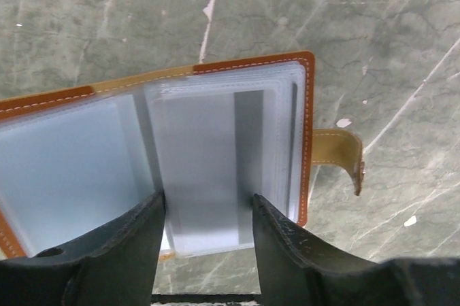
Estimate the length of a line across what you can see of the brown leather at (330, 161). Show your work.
Real size: about 2.6 cm
Edges: (311, 160), (363, 163)
Size in pixels = sqrt((363 - 311)^2 + (163 - 160)^2) = 52 px
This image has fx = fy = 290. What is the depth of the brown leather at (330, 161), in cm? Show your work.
Distance = focal length * real size / size in pixels = 290 * 2.6 / 52 = 14.5 cm
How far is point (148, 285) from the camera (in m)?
0.114
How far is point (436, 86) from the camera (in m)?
0.163
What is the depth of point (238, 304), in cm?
21.4
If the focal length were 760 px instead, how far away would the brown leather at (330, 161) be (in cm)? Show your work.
Distance = focal length * real size / size in pixels = 760 * 2.6 / 52 = 38.0 cm
